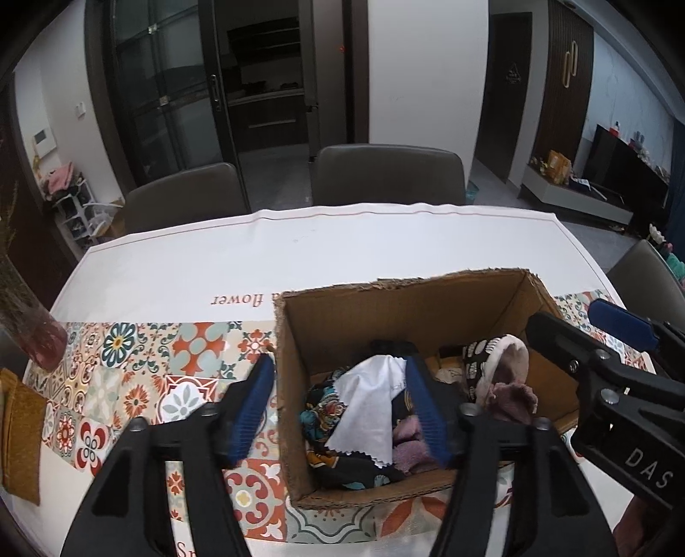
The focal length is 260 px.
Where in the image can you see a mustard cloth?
(22, 433)

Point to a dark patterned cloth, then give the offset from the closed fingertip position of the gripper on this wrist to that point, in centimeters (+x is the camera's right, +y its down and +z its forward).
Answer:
[326,411], offset (-0.9, 5.1, 4.5)

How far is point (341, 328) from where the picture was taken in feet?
0.76

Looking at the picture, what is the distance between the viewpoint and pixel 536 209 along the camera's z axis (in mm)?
1911

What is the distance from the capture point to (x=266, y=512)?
0.20 meters

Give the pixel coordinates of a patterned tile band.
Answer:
(129, 369)

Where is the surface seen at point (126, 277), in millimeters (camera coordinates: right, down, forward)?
(-481, -31, 451)

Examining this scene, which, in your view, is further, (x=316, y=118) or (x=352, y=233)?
(x=316, y=118)

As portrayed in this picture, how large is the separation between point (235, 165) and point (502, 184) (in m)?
2.67

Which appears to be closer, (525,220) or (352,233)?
(352,233)

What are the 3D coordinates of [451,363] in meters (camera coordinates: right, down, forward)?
(0.132, 0.086, 0.285)

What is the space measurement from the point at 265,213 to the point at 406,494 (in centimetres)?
56.9

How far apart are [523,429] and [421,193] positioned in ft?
2.00

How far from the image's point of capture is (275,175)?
2376 millimetres

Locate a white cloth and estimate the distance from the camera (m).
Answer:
(368, 411), 0.168 m

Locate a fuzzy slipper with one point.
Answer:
(497, 369)

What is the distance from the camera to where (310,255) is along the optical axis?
1.514 feet

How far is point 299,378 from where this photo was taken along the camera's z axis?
218mm

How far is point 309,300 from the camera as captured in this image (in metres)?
0.20

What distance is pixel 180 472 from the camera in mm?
218

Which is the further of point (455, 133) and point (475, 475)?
point (455, 133)

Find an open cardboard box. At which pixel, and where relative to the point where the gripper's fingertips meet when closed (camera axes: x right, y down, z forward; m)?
(385, 304), offset (0.038, -0.024, 0.084)

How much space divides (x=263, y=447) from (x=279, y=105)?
3358 mm
